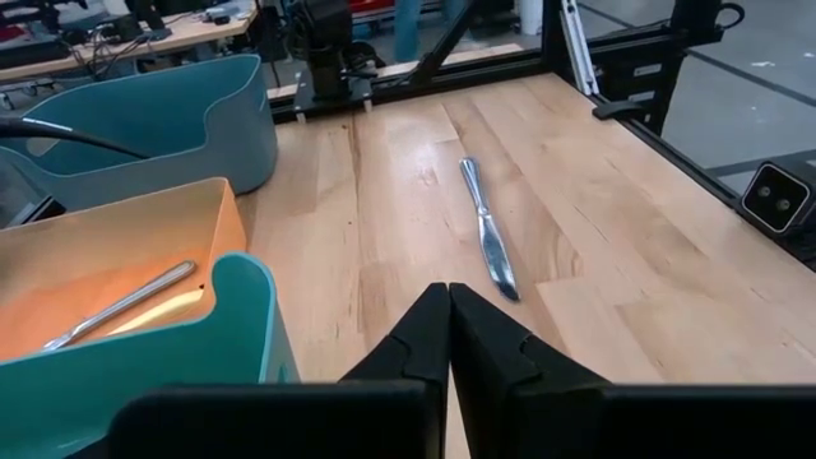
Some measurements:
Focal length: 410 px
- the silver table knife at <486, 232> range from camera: 391 mm
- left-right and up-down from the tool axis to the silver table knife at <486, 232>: 60 mm right, then 77 mm down
